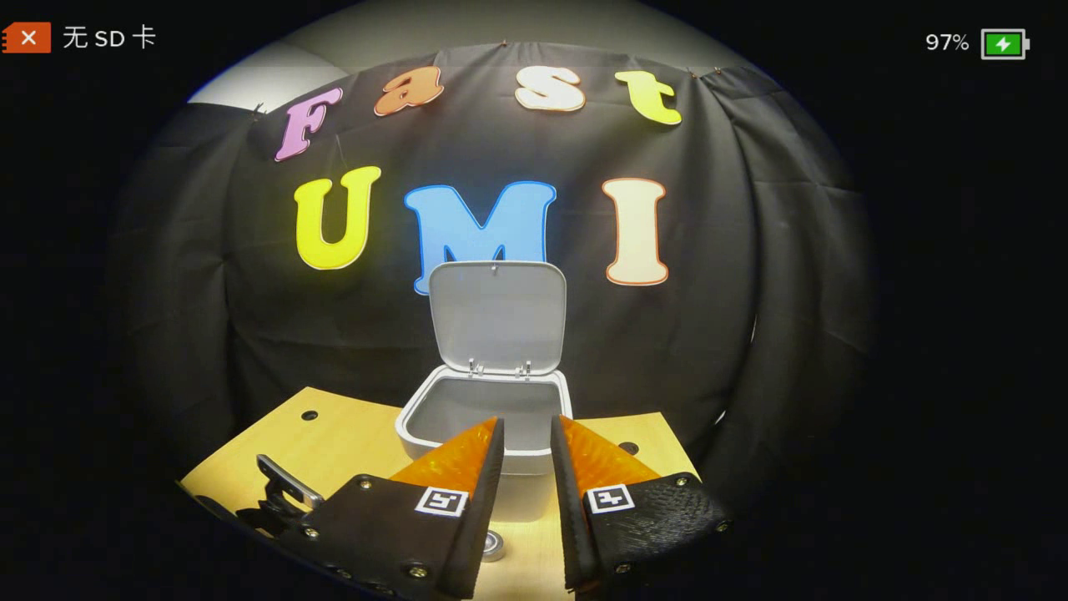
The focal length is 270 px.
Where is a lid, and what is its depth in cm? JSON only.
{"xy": [498, 299], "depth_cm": 36.4}
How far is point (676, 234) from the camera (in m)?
0.60
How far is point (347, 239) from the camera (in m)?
0.53
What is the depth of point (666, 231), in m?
0.60
